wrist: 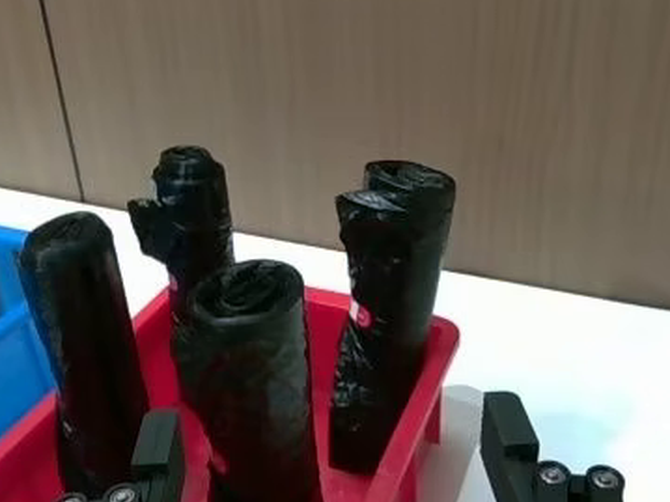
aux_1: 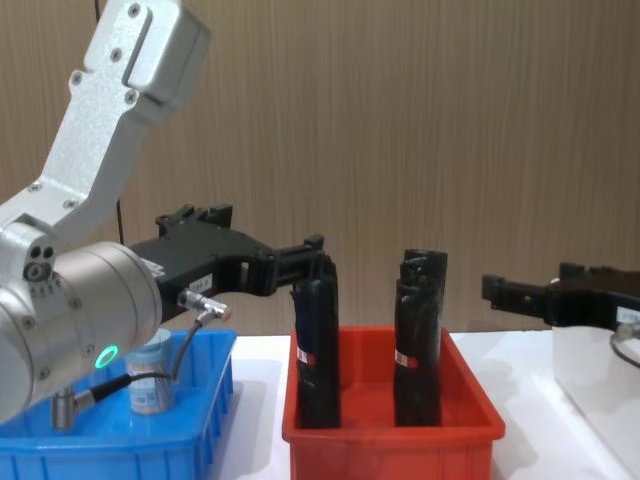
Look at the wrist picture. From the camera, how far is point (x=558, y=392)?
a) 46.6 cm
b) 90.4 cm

a

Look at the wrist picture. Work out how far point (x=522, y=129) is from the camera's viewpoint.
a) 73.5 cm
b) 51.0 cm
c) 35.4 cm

b

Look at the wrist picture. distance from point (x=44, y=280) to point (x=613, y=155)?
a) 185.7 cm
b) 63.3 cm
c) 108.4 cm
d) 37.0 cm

d

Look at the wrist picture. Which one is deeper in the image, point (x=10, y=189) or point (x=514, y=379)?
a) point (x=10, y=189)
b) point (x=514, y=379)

a

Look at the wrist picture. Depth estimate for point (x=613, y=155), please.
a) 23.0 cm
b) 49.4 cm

b

